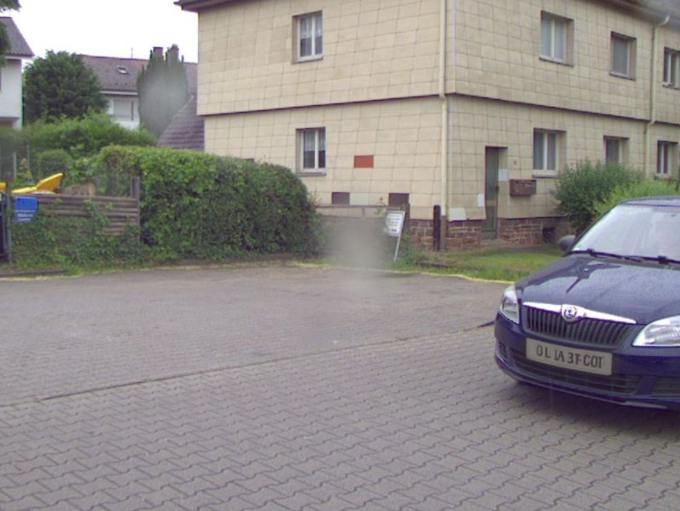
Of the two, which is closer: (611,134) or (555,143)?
(555,143)

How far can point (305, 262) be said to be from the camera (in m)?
16.9

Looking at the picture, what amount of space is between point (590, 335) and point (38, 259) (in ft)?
33.8

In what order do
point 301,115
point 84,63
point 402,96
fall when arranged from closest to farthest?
point 402,96
point 301,115
point 84,63

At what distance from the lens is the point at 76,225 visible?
1405 cm

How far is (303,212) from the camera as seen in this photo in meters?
18.4

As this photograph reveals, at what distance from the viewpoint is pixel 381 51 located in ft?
61.1

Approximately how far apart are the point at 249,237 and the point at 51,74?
3849 cm

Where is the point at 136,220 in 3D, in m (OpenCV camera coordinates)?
(-3.68, -0.60, 14.98)

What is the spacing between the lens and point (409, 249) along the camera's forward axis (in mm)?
17005

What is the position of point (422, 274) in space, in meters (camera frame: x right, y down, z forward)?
(1.42, 0.31, 15.22)

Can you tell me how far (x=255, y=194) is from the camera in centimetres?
1715

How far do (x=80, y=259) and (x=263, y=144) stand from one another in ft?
26.9

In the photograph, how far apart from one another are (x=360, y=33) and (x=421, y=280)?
282 inches

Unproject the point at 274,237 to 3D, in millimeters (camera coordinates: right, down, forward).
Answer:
(-1401, -361, 17657)

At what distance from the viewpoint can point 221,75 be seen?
22075 mm

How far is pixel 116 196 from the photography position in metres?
14.6

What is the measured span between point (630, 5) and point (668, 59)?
5.48 meters

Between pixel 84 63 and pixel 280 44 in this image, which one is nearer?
pixel 280 44

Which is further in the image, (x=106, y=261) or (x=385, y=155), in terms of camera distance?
(x=385, y=155)

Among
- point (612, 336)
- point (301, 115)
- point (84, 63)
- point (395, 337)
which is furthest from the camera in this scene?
point (84, 63)

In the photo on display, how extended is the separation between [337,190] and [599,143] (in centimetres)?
740

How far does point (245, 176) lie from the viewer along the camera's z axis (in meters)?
17.1
